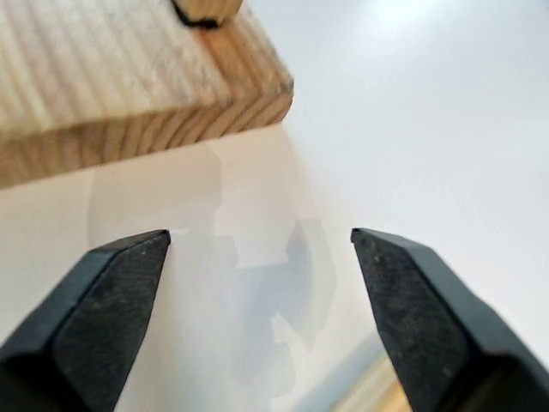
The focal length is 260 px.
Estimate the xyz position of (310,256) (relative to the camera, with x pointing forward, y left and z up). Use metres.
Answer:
(0.118, -0.018, -0.016)

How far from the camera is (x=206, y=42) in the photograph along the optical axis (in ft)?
0.345

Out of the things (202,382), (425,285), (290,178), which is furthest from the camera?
(290,178)

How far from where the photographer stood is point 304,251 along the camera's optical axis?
117 mm

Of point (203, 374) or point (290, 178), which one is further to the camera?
point (290, 178)

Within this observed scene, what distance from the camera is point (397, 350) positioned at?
7.0cm

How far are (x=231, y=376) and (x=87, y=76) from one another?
0.114m

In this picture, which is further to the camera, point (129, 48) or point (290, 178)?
point (290, 178)

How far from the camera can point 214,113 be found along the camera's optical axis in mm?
105

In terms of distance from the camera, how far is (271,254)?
0.370ft

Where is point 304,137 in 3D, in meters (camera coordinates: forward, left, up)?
(0.135, -0.018, 0.043)

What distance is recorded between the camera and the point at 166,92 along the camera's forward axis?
0.095 meters

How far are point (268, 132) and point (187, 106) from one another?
1.74 inches

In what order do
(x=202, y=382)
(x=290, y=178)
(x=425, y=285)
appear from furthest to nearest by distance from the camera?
(x=290, y=178), (x=202, y=382), (x=425, y=285)

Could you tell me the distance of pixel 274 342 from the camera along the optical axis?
102 millimetres

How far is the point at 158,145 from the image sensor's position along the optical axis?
0.106m

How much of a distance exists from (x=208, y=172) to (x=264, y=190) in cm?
2.6

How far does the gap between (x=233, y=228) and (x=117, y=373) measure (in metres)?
0.061

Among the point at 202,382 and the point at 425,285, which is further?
the point at 202,382

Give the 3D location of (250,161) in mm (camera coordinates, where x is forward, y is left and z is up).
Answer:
(122, 9, 28)

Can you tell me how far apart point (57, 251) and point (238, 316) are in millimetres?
67

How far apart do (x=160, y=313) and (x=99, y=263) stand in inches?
1.47

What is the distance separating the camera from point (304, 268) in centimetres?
11.5
